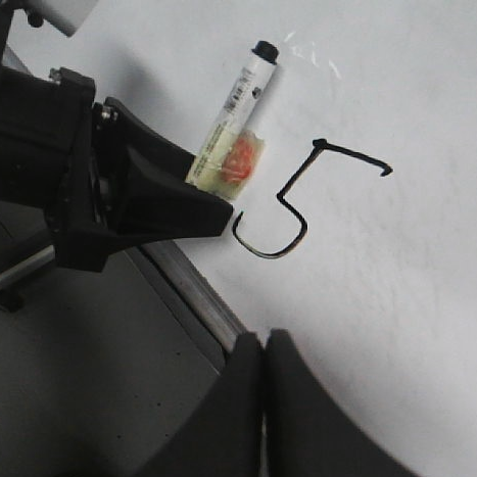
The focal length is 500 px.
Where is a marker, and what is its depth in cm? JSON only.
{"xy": [246, 92], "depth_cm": 29.0}
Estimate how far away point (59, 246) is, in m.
0.234
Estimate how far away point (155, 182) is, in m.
0.252
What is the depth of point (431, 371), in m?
0.250
